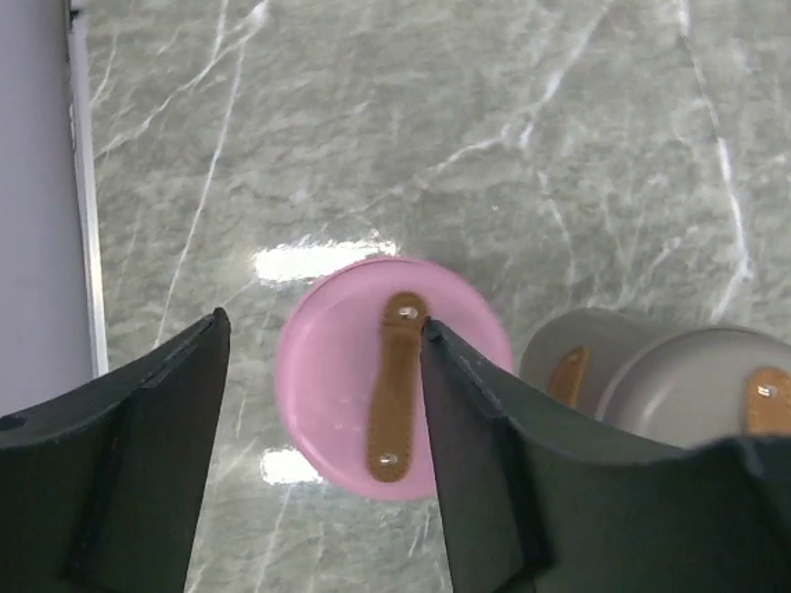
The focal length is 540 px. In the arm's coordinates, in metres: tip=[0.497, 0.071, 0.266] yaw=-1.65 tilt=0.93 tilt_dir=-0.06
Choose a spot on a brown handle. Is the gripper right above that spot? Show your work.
Brown handle: at (389, 434)
Where the gripper would land: (340, 314)
Error right in the picture ≈ 0.022 m
Error up in the picture ≈ -0.049 m
Picture right, in the arm's axes = (cos(yaw), sin(yaw)) = (cos(-1.65), sin(-1.65)) = (-0.079, -0.997)
Picture up, in the arm's axes = (-sin(yaw), cos(yaw)) = (0.997, -0.079)
Move = error right · picture right + error up · picture up = 0.022 · (-0.079, -0.997) + (-0.049) · (0.997, -0.079) = (-0.051, -0.018) m
Goal = tip + move = (0.497, 0.071) + (-0.051, -0.018) = (0.446, 0.053) m
Distance to move = √((-0.051)² + (-0.018)²) = 0.054 m
Lined up (within 0.02 m)? 0.054 ≥ 0.02, so no
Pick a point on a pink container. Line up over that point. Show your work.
Pink container: at (327, 353)
Where the gripper would land: (340, 314)
Error right in the picture ≈ -0.006 m
Error up in the picture ≈ -0.017 m
Picture right, in the arm's axes = (cos(yaw), sin(yaw)) = (cos(-1.65), sin(-1.65)) = (-0.079, -0.997)
Picture up, in the arm's axes = (-sin(yaw), cos(yaw)) = (0.997, -0.079)
Move = error right · picture right + error up · picture up = -0.006 · (-0.079, -0.997) + (-0.017) · (0.997, -0.079) = (-0.016, 0.007) m
Goal = tip + move = (0.497, 0.071) + (-0.016, 0.007) = (0.481, 0.078) m
Distance to move = √((-0.016)² + 0.007²) = 0.017 m
Lined up before the move (within 0.02 m)? 0.017 < 0.02, so yes
